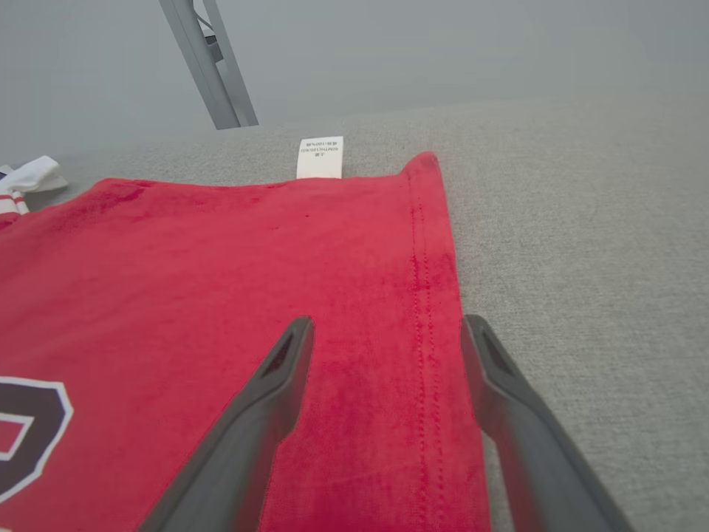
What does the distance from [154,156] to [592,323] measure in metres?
0.33

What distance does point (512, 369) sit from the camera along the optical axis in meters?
0.08

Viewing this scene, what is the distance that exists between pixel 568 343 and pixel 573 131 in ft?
0.59

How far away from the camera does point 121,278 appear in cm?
17.1

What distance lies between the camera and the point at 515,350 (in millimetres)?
120

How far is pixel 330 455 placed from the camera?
0.10m

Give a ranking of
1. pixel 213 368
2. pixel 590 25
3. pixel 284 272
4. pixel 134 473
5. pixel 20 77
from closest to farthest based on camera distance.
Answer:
1. pixel 134 473
2. pixel 213 368
3. pixel 284 272
4. pixel 590 25
5. pixel 20 77

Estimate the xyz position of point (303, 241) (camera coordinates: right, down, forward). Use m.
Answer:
(-0.024, -0.011, 0.175)

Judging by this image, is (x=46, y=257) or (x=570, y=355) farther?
(x=46, y=257)

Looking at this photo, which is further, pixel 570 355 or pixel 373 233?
pixel 373 233

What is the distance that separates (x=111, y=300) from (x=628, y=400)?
0.20 metres

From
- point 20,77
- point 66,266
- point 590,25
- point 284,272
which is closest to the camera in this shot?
point 284,272

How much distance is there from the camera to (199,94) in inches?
23.85

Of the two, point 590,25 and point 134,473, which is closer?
point 134,473

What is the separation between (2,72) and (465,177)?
780 mm

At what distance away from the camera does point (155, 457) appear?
110mm

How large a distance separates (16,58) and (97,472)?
2.478 ft

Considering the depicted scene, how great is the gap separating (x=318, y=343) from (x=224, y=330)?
0.04m

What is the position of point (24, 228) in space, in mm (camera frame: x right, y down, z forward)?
(-178, -20, 206)

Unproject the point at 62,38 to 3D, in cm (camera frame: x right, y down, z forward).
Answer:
(-42.7, -33.2, 56.7)

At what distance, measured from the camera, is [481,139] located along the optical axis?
244 mm

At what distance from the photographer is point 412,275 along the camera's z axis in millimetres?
146

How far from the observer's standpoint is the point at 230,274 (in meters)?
0.17
